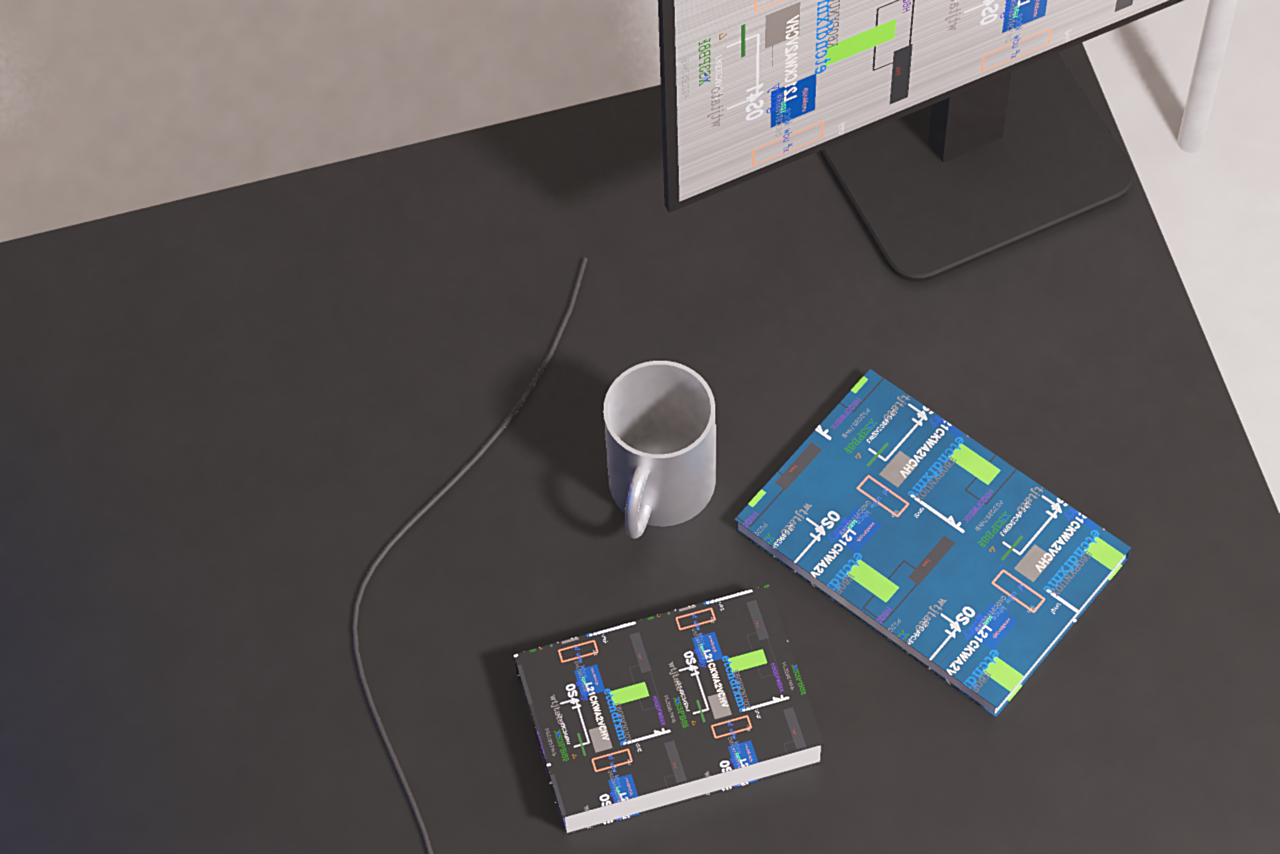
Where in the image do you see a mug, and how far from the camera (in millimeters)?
(660,426), 2412 millimeters

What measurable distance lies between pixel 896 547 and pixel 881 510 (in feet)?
0.109

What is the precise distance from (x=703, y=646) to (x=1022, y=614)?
24.1 cm

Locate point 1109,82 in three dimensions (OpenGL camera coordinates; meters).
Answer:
(0.523, 0.384, -3.466)

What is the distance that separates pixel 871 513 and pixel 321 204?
52.9cm

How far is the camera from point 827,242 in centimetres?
250.5

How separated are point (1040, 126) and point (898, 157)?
0.120 metres

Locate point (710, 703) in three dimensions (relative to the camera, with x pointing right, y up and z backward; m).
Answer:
(0.052, -0.202, -2.276)

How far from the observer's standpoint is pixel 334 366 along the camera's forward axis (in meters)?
2.462

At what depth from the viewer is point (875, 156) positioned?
8.307 ft

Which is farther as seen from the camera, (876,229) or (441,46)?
(441,46)

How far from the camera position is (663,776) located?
7.380ft

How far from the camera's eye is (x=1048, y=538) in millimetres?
2353

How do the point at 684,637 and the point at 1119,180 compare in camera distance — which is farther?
the point at 1119,180

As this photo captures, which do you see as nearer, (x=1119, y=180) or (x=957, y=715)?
(x=957, y=715)

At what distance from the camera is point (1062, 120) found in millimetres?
2544

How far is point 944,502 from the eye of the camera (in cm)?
237.0

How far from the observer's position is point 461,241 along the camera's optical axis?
2.515 metres
